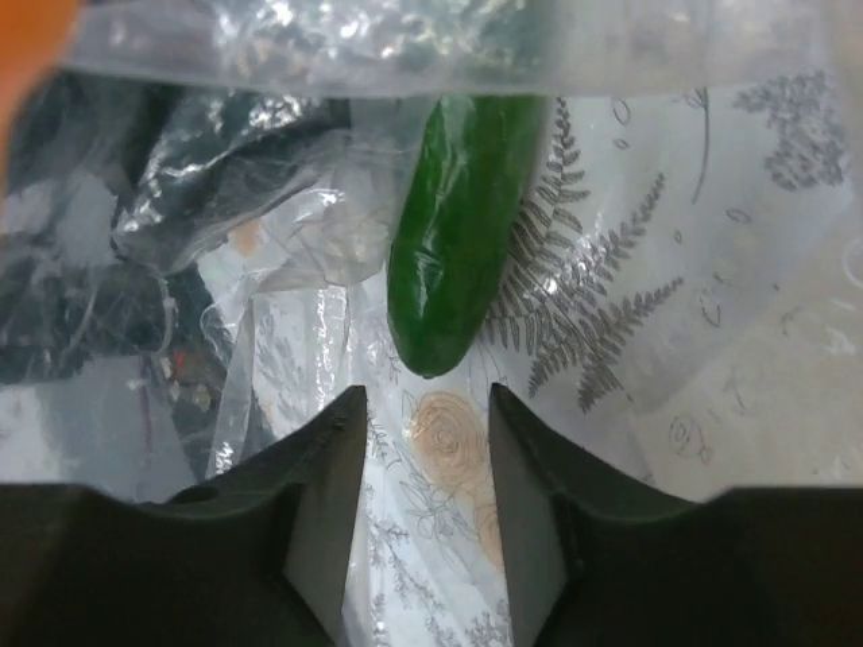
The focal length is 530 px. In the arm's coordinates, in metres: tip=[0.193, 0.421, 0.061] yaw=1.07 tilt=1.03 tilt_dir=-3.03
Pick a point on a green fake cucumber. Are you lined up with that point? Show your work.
Green fake cucumber: pixel (451, 243)
Where the gripper would land if lowered straight down: (516, 377)
Error right in the picture ≈ 0.006 m, ignoring height (the point only appears left of the landing spot because of the viewpoint)
Error up in the picture ≈ 0.042 m
Picture right, in the arm's axes = (cos(yaw), sin(yaw)) = (cos(1.07), sin(1.07)) = (0.480, 0.877)
Picture up, in the arm's axes = (-sin(yaw), cos(yaw)) = (-0.877, 0.480)
Move = error right × picture right + error up × picture up = 0.006 × (0.480, 0.877) + 0.042 × (-0.877, 0.480) = (-0.034, 0.025) m
Target = tip + move = (0.193, 0.421) + (-0.034, 0.025) = (0.159, 0.446) m
Length of the move = √((-0.034)² + 0.025²) = 0.042 m
Lined up (within 0.02 m)? 0.042 ≥ 0.02, so no
